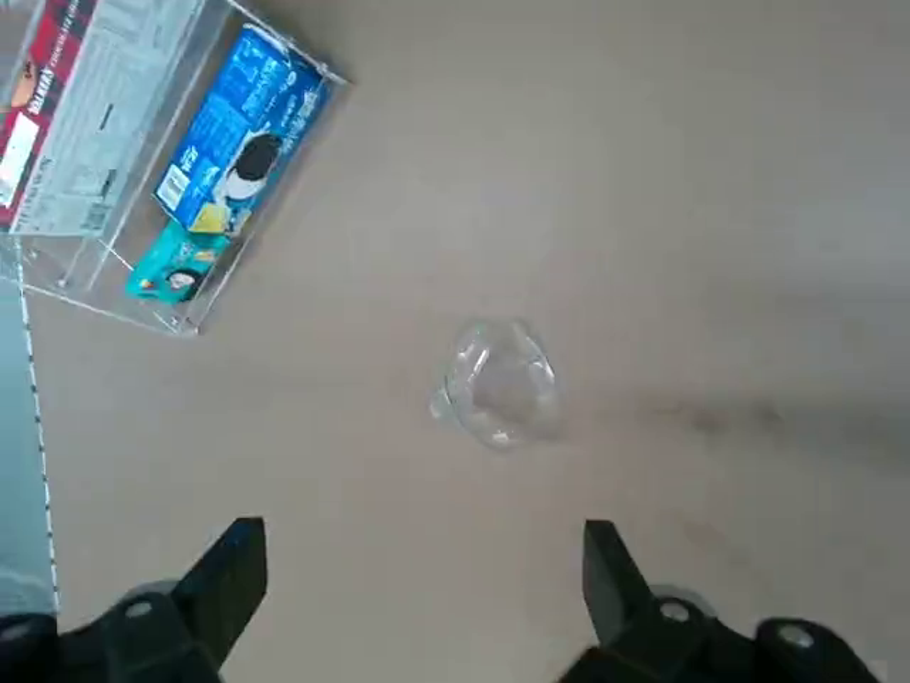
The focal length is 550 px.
To grasp the funnel at (498, 383), the jaws have to slide right.
The forward distance from the fingertips along the tool axis to the funnel at (498, 383) is 14 in.
